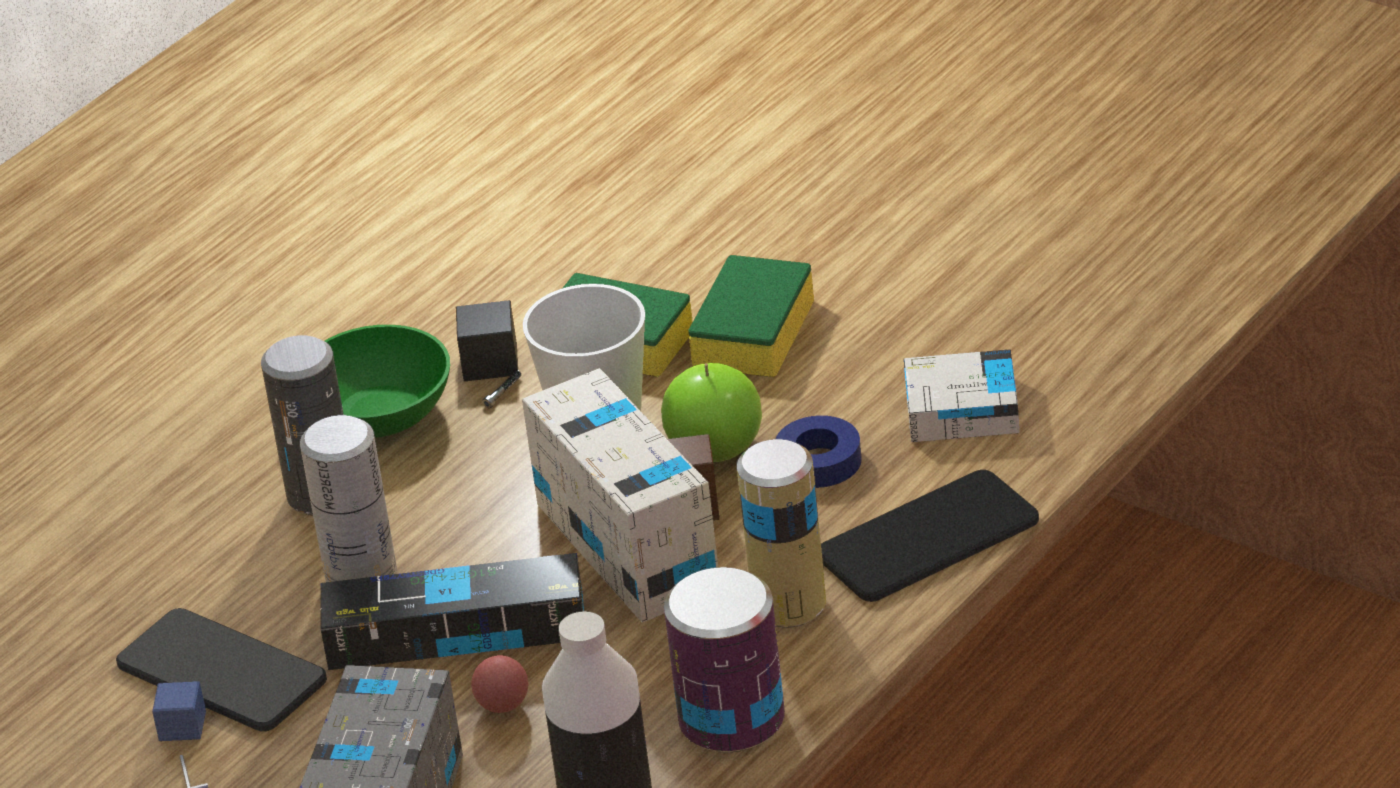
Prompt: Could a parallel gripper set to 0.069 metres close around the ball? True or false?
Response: True

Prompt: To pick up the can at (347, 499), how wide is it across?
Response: ~0.05 metres

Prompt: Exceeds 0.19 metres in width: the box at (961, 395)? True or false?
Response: False

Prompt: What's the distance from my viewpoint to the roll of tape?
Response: ~3.19 metres

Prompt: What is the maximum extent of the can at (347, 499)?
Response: ~0.12 metres

